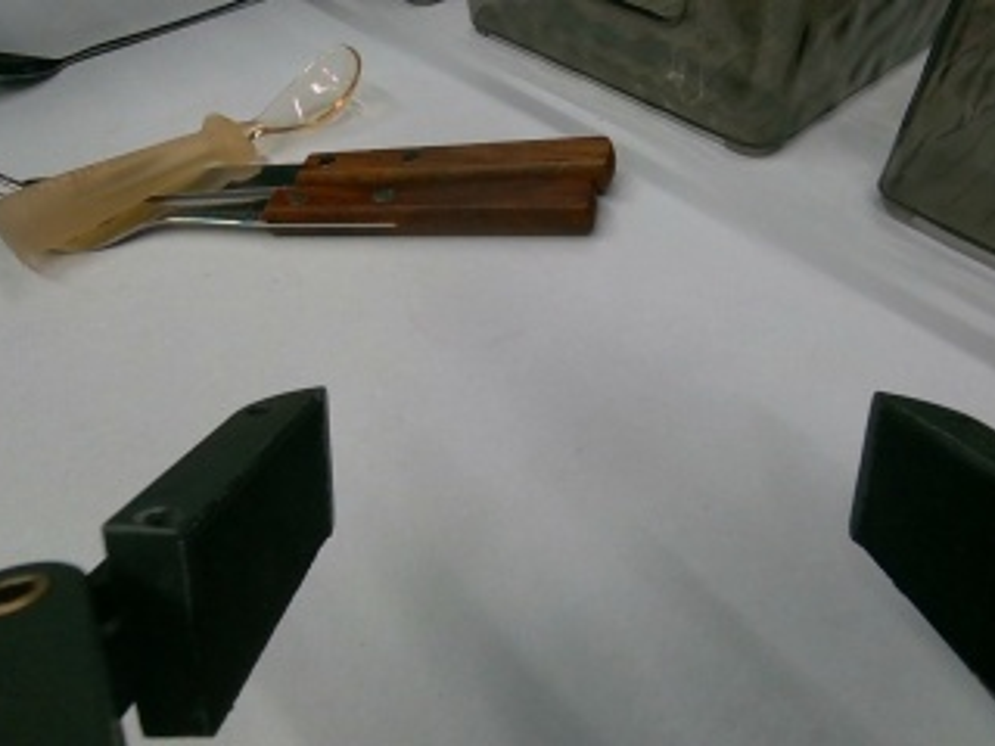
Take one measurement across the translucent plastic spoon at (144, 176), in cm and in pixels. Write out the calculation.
True span ≈ 13.0 cm
Opposite edges: (3, 240), (355, 83)
Span in the image = √((355 - 3)² + (240 - 83)²) = 385 px
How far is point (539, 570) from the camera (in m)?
0.132
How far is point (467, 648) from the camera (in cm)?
12.4
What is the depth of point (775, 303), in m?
0.170
